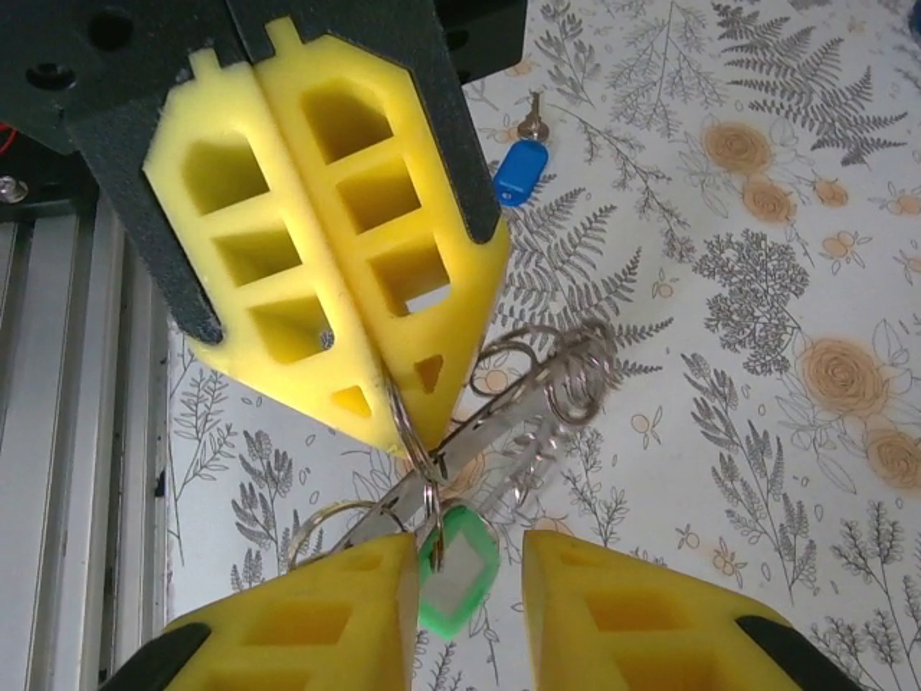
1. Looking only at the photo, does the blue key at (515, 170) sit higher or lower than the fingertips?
Higher
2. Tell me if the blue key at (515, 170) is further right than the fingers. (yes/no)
Yes
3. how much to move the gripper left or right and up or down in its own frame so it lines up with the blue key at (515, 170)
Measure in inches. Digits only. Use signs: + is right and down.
[1.1, -1.1]
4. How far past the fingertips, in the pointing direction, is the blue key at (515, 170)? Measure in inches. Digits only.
9.8
